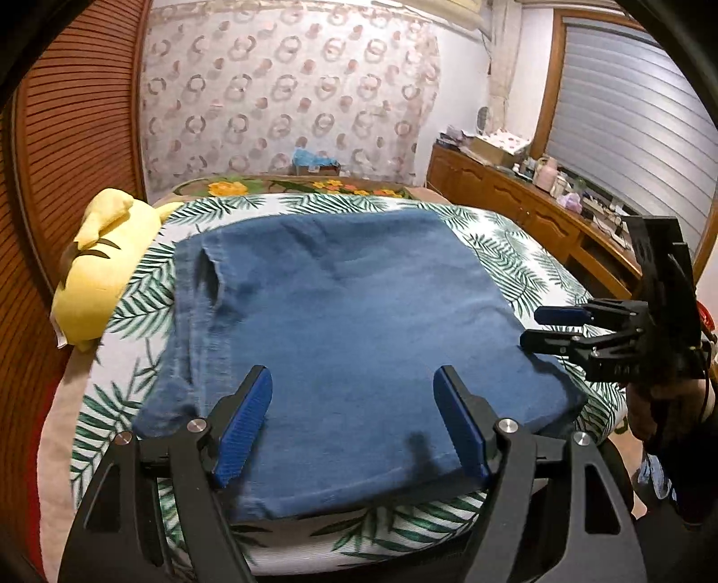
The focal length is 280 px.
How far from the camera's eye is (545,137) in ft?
4.449

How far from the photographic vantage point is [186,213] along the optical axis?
335mm

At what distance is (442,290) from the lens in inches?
8.59

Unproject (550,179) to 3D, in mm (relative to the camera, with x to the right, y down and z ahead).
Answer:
(1259, -768, 1292)

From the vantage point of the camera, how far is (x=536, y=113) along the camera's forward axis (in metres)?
1.315

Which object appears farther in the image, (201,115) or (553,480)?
(201,115)

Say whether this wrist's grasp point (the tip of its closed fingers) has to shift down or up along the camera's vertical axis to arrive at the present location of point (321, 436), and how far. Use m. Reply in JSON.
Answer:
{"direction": "down", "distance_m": 0.032}

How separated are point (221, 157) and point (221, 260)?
186.1cm

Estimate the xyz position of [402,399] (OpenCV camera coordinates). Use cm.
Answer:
(2.8, 5.5, 14.5)

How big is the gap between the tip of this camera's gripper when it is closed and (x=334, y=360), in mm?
34

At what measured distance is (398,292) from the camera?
0.212 metres

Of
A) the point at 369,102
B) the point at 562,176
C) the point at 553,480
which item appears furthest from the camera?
the point at 369,102

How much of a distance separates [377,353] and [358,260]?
90mm

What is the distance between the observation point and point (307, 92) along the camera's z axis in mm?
1475

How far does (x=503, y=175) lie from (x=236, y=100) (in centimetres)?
179.8

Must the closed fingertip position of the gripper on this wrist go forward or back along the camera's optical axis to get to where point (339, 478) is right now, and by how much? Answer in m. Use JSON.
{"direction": "back", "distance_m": 0.023}

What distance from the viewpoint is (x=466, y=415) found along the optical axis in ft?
0.256

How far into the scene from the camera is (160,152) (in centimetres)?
137.6

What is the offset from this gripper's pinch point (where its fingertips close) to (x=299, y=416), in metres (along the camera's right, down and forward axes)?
(-0.027, 0.025, 0.001)

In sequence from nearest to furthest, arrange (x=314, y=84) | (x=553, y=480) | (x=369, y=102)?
(x=553, y=480), (x=314, y=84), (x=369, y=102)

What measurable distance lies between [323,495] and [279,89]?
2.040 metres

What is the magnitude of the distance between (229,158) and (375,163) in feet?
3.572

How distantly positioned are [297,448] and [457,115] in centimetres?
249.4

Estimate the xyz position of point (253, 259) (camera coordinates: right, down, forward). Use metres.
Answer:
(-0.078, -0.033, 0.207)

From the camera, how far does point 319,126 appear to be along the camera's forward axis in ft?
5.475

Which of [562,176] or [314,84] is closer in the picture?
[562,176]

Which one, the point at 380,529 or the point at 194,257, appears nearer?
the point at 380,529
